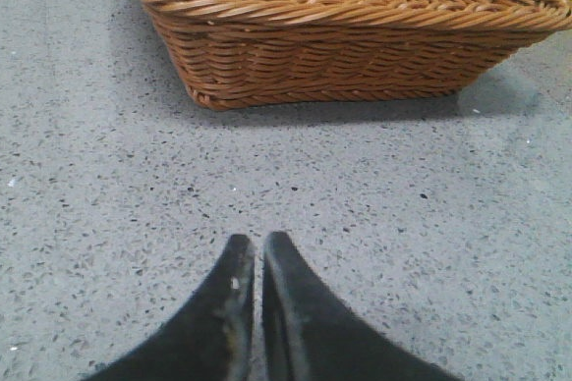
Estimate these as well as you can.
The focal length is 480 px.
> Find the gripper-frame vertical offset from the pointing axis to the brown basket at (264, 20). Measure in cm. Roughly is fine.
5 centimeters up
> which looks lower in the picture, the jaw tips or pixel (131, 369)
Pixel (131, 369)
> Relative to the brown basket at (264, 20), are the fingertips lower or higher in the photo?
Lower
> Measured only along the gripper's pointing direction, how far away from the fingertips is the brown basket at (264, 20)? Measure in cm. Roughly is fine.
Around 11 centimeters
